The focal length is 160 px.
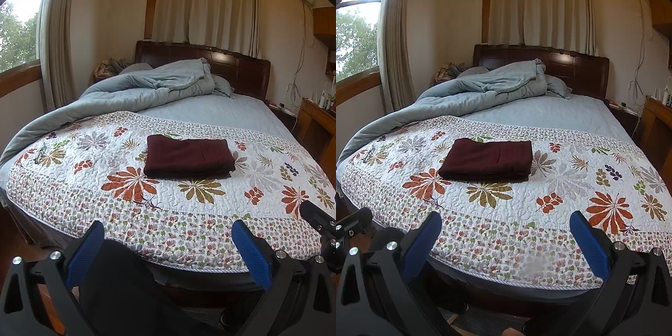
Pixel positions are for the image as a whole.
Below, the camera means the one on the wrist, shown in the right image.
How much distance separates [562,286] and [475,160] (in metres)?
0.492

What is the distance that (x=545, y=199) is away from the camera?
46.2 cm

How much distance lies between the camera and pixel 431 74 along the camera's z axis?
1.761m

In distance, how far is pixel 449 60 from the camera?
1942mm

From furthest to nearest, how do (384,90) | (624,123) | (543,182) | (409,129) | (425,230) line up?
(624,123)
(384,90)
(409,129)
(543,182)
(425,230)

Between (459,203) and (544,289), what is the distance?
13.07 inches

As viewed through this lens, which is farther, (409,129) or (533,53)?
(533,53)

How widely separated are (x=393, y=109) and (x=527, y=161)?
150.2cm

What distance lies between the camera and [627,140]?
2.641 ft

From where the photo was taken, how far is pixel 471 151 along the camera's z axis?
0.618m

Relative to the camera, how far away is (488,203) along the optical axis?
451mm

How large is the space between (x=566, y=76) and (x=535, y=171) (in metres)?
1.769

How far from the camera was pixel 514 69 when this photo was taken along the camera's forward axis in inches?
54.83

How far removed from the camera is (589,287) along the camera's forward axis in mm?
251

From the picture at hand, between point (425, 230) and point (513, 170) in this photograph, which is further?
point (513, 170)

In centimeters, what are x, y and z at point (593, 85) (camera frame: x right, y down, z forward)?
(117.0, -107.8, 161.1)

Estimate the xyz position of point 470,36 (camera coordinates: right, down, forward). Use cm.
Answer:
(-50.5, -195.0, 167.8)
